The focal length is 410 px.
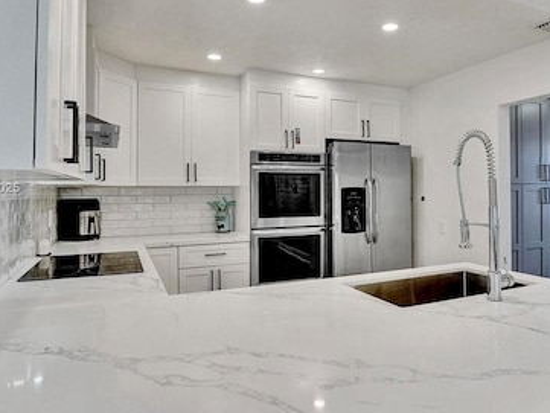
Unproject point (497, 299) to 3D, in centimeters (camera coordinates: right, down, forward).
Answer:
(84, 34, 147)

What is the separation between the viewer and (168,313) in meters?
1.38

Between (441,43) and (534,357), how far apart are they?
249cm

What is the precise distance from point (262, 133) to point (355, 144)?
0.87m

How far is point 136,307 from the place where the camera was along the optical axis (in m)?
1.47

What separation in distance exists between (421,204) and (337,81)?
1469 mm

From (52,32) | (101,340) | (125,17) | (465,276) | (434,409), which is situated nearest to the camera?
(434,409)

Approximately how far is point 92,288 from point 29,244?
955 millimetres

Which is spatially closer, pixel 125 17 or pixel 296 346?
pixel 296 346

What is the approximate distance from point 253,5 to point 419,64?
1688 mm

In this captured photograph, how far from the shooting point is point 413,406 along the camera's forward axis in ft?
2.46

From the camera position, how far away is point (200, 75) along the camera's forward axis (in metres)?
3.73

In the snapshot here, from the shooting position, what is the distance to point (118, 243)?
3371mm

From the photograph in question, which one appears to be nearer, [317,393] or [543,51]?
[317,393]

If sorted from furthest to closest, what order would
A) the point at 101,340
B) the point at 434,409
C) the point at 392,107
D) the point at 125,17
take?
the point at 392,107 → the point at 125,17 → the point at 101,340 → the point at 434,409

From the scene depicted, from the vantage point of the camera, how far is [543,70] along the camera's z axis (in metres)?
2.72

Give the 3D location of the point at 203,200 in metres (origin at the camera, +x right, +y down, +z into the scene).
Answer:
(-0.67, -0.07, 4.08)

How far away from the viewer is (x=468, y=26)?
98.5 inches

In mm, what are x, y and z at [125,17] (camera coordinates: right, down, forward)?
(-901, -1168, 2565)

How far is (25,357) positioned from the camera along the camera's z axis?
42.0 inches

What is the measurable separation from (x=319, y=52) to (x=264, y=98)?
2.33 feet

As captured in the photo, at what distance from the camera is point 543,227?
12.7ft
